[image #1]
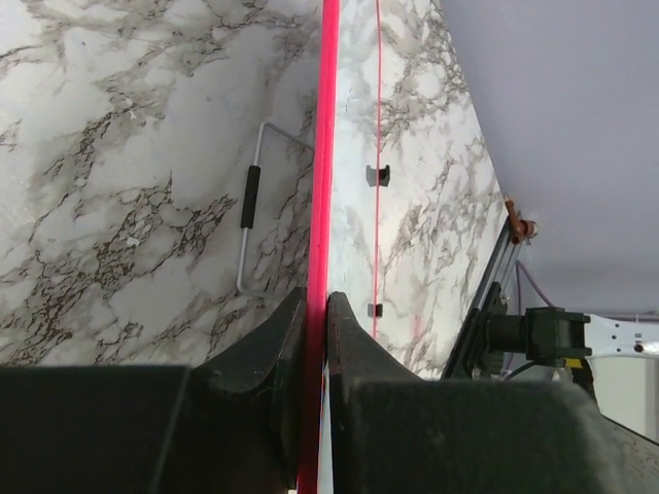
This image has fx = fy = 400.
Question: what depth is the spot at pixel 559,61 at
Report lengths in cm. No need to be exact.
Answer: 65 centimetres.

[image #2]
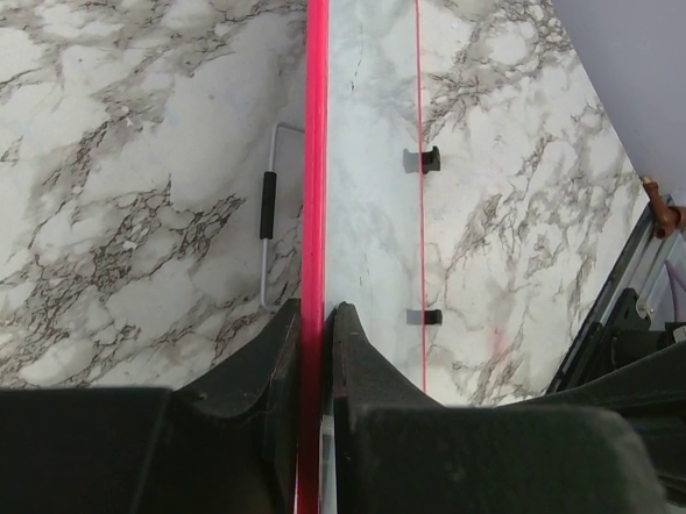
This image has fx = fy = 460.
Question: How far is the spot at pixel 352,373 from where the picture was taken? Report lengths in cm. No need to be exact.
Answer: It's about 9 centimetres away.

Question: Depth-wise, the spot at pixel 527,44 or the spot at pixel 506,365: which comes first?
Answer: It's the spot at pixel 506,365.

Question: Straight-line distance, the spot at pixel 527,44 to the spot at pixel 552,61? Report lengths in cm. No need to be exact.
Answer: Roughly 6 centimetres in a straight line.

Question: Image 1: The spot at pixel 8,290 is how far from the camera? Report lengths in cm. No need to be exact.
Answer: It's about 22 centimetres away.

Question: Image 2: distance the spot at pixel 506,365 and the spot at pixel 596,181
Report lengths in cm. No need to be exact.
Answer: About 32 centimetres, straight-line.

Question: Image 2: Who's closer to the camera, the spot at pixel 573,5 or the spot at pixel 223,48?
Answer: The spot at pixel 223,48 is closest.

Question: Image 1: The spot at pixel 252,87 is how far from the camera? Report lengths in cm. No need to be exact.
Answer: About 35 centimetres.

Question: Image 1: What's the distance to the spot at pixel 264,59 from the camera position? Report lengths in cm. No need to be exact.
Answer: The camera is 37 centimetres from the spot at pixel 264,59.

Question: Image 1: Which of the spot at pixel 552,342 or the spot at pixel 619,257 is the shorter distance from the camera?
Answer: The spot at pixel 552,342, I think.

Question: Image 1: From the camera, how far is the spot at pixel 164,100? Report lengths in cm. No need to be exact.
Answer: 29 centimetres or so.

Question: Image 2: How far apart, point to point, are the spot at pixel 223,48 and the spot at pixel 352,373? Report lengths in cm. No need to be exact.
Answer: I'd say 34 centimetres.

